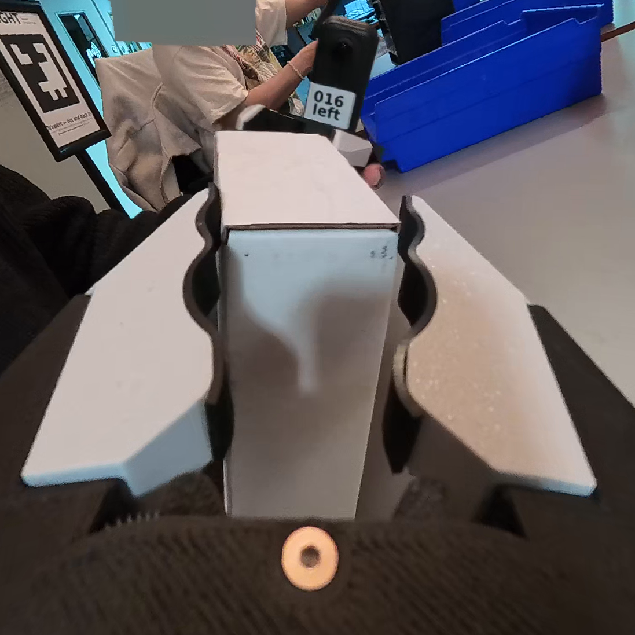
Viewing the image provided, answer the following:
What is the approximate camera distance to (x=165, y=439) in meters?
0.07

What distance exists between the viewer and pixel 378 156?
0.30 metres

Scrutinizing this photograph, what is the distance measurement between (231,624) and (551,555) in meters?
0.04

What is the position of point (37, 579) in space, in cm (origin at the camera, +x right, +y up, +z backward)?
(-2.9, -2.6, -5.4)

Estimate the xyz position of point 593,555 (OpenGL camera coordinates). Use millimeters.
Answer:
(32, -26, -60)

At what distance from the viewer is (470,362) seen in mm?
81

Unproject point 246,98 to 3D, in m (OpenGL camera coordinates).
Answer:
(-0.191, 0.604, -1.169)

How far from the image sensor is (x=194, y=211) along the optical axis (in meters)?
0.12

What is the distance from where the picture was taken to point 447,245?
0.351 feet

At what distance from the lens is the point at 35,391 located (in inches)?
2.96

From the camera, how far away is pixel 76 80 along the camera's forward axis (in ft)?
3.15

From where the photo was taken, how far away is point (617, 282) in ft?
0.98

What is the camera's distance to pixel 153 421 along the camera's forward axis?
0.236 ft
